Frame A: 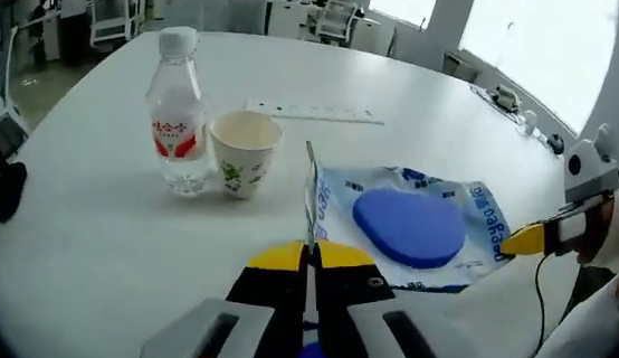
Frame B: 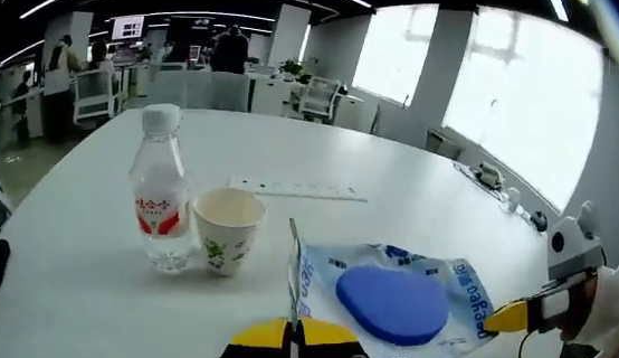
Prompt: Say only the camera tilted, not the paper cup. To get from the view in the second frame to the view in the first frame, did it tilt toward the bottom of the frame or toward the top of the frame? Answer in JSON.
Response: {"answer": "toward the bottom of the frame"}

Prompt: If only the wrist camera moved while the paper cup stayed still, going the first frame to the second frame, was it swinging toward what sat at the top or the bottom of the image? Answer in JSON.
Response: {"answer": "the top"}

